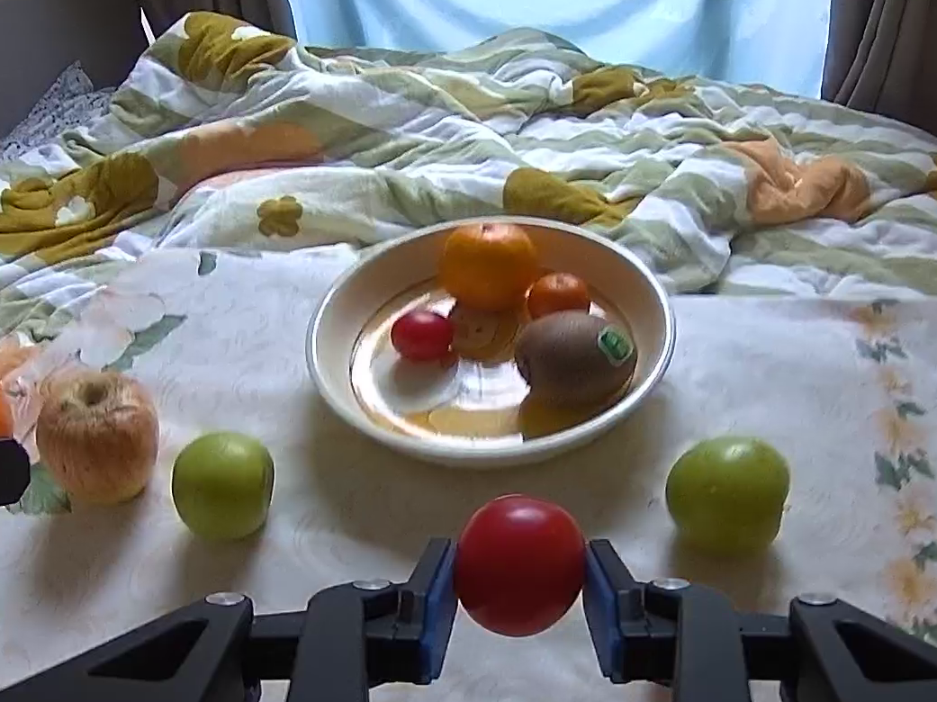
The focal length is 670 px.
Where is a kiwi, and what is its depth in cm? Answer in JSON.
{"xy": [574, 361], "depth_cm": 31.5}
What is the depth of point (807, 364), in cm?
36.4
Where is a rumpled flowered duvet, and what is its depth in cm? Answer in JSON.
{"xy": [417, 131], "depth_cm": 95.0}
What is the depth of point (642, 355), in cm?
35.0
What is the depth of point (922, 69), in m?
1.070
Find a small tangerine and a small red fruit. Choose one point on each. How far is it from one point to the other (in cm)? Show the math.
Small tangerine: pixel (558, 295), depth: about 36.5 cm
Small red fruit: pixel (520, 577), depth: about 12.6 cm
Gap across the image: about 9.3 cm
Depth gap = 36.5 - 12.6 = 23.9 cm
Distance = sqrt(gap across the image^2 + depth gap^2) = sqrt(9.3^2 + 23.9^2) = 25.6 cm
